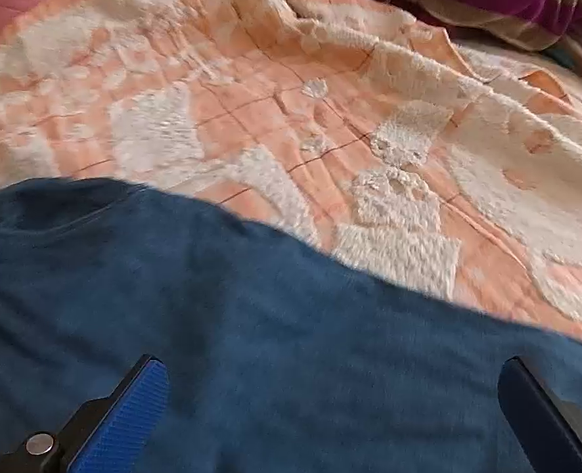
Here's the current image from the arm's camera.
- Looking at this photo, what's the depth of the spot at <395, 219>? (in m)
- The camera is 0.242 m from the spot at <395, 219>.
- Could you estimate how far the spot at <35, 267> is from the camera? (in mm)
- About 175 mm from the camera.
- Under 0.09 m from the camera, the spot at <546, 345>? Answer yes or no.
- No.
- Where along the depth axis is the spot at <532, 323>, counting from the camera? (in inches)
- Its depth is about 7.7 in.
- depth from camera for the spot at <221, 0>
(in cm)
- It's roughly 35.4 cm from the lens.
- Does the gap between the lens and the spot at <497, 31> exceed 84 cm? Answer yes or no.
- No.
